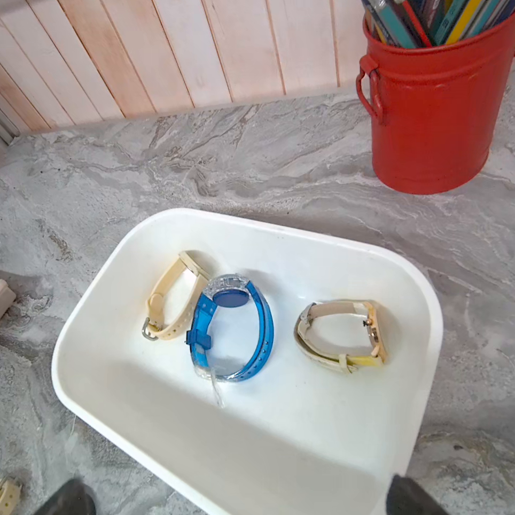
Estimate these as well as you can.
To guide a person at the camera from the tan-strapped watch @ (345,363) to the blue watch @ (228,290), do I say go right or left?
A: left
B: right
A
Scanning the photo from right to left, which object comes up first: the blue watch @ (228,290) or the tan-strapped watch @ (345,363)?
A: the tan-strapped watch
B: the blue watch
A
